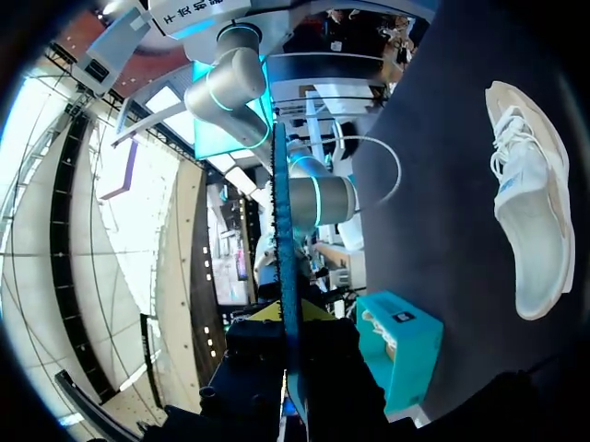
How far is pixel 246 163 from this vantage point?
5.60m

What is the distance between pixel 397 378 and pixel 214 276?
703.4cm

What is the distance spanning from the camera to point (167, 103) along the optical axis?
2045mm

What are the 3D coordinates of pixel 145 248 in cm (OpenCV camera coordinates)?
(-385.1, 58.7, 399.8)

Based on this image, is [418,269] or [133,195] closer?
[418,269]

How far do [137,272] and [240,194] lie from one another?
4.29m

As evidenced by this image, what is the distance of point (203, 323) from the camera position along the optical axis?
5.31m

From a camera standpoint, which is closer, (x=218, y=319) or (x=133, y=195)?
(x=133, y=195)

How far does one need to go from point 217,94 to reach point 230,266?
22.418 ft

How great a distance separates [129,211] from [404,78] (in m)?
5.32

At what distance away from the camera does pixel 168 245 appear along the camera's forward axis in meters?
4.71

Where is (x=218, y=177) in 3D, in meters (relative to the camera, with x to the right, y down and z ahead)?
(-2.645, -1.712, 6.394)

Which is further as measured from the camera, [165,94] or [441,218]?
[165,94]

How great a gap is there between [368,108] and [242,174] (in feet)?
15.26

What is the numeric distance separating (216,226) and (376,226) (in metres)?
6.46

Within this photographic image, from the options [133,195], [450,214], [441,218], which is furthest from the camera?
[133,195]

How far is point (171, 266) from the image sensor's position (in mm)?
4688

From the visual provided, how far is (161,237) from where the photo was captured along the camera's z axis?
14.978ft

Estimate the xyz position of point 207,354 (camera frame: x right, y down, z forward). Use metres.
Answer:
(-2.885, 4.362, 5.105)

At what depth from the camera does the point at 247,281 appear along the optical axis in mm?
6721

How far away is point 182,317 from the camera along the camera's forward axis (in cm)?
453.7

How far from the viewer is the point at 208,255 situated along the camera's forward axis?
6.15 metres

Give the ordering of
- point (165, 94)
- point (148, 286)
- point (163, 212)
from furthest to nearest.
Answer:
point (163, 212)
point (148, 286)
point (165, 94)
